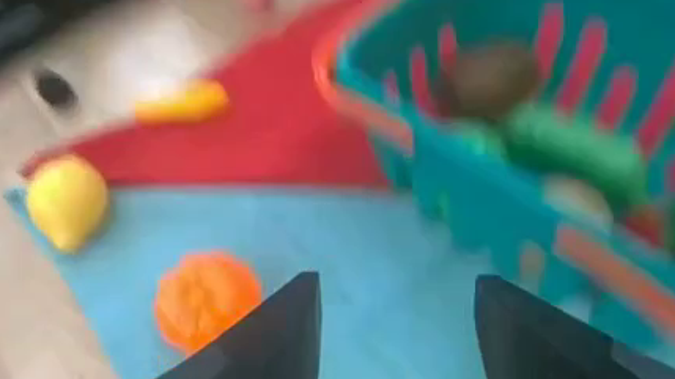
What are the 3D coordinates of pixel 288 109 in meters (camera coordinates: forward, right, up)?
(0.362, -0.034, 0.056)

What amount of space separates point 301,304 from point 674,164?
28.9 cm

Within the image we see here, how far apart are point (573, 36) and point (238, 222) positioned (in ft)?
0.756

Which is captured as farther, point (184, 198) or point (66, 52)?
point (66, 52)

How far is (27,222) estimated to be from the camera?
13.58 inches

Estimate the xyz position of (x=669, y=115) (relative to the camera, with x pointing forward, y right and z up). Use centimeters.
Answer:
(28.3, 19.0, 4.2)

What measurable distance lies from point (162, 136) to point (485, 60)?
0.220 metres

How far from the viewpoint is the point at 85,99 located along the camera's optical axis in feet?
1.326

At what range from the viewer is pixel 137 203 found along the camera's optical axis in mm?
333

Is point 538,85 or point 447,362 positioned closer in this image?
point 447,362

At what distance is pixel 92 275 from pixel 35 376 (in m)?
0.061

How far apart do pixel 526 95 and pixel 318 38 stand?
6.76 inches

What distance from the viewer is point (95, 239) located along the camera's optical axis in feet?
1.059

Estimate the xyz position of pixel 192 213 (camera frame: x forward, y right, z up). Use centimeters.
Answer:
(32.2, -9.0, -1.5)

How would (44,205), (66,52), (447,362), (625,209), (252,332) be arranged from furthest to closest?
(66,52) > (44,205) > (625,209) > (447,362) > (252,332)

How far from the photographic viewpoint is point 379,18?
26.8 centimetres

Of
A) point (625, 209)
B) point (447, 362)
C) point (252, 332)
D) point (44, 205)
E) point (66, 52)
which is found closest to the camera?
point (252, 332)

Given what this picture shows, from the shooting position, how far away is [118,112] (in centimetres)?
39.0

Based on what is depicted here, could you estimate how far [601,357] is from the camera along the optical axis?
0.217 feet

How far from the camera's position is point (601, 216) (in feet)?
0.823

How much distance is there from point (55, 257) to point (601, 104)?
13.82 inches

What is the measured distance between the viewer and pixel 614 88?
0.300 metres

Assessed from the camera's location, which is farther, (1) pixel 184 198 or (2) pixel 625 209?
(1) pixel 184 198
